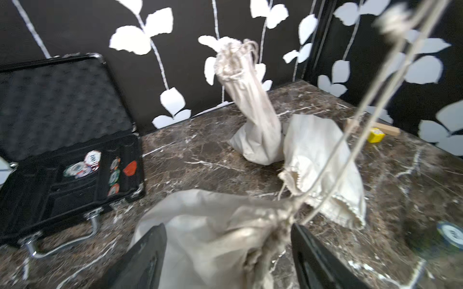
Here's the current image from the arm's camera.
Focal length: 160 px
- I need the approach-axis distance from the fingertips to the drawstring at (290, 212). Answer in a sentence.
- Only counting the approach direction, the drawstring at (290, 212) is forward of the fingertip plane by 1.7 centimeters.
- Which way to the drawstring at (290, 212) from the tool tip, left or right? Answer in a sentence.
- The side of the gripper that the drawstring at (290, 212) is on is the right.
